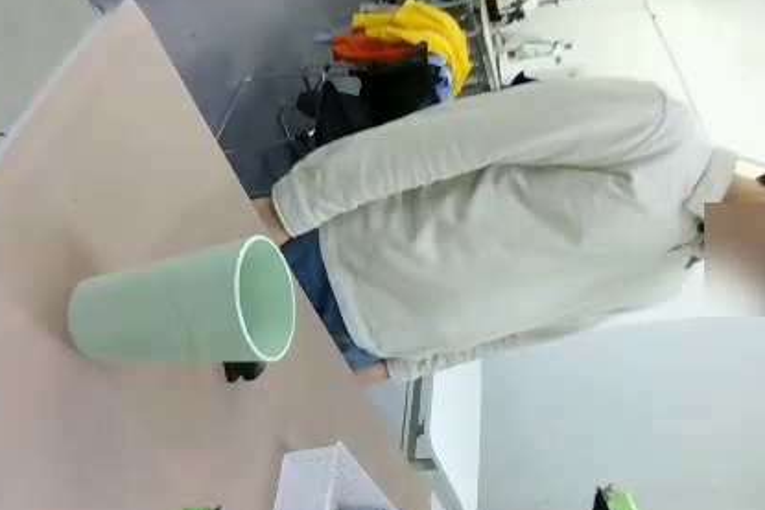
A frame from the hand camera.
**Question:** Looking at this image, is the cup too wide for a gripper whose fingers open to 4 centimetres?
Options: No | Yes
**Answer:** Yes

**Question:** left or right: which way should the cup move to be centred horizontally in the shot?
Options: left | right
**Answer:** right

